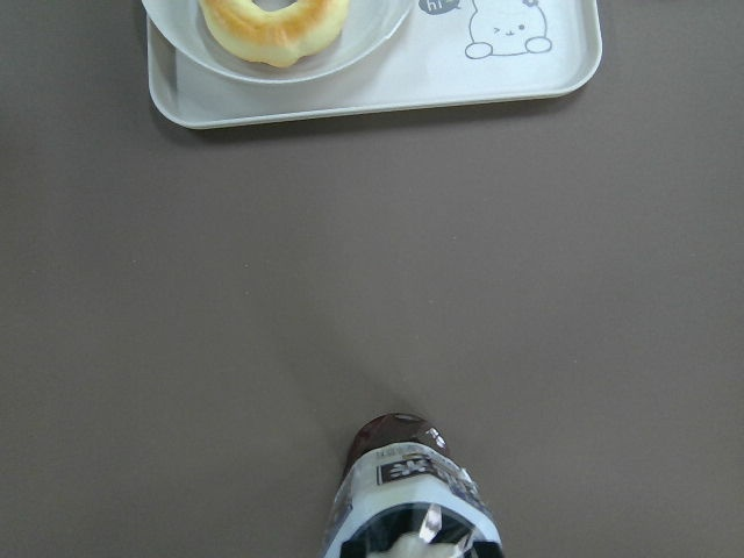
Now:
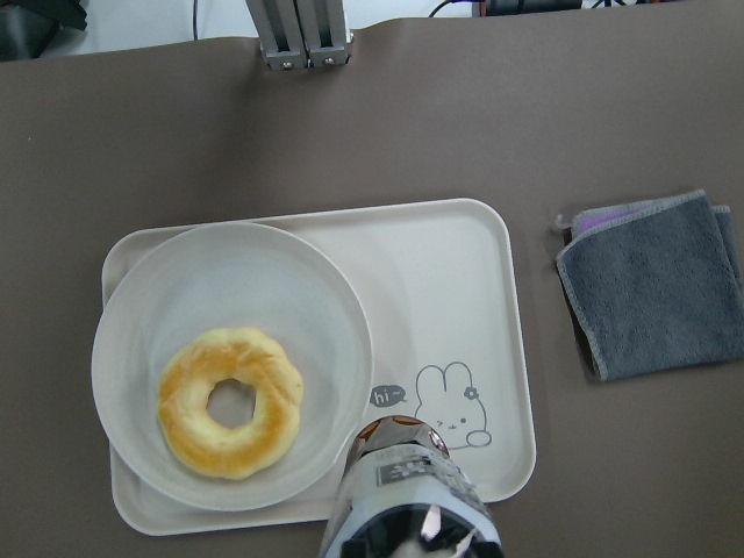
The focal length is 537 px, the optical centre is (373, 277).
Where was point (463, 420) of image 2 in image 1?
[521, 27]
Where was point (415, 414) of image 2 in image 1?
[469, 22]
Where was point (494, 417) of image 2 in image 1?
[556, 24]
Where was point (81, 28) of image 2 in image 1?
out of view
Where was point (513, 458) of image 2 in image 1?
[575, 64]
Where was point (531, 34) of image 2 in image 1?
out of view
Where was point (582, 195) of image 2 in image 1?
out of view
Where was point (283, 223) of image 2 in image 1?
out of view
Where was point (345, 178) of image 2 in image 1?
out of view
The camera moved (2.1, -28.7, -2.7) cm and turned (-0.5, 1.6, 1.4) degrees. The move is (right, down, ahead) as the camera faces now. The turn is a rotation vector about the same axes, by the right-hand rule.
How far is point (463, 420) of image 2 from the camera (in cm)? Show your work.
Match in image 1: (521, 27)
Lens distortion: small
Corrected for the turn = (521, 27) rotated by (0.5, -1.6, -1.4) degrees = (499, 20)
Shift in y = 20 - 420 = -400 px
Pixels from centre = 20 - 277 = -257 px
Depth = (focal length * move down - pixels from centre * move ahead) / shift = (537 * (-28.7) - (-257) * (-2.7)) / (-400) = (-15411.9 - 693.9) / (-400) = -16105.8 / (-400) = 40.3 cm
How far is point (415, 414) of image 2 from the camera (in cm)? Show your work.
Match in image 1: (469, 22)
Lens distortion: small
Corrected for the turn = (469, 22) rotated by (0.5, -1.6, -1.4) degrees = (448, 15)
Shift in y = 15 - 414 = -399 px
Pixels from centre = 15 - 277 = -262 px
Depth = (focal length * move down - pixels from centre * move ahead) / shift = (537 * (-28.7) - (-262) * (-2.7)) / (-399) = (-15411.9 - 707.4) / (-399) = -16119.3 / (-399) = 40.4 cm
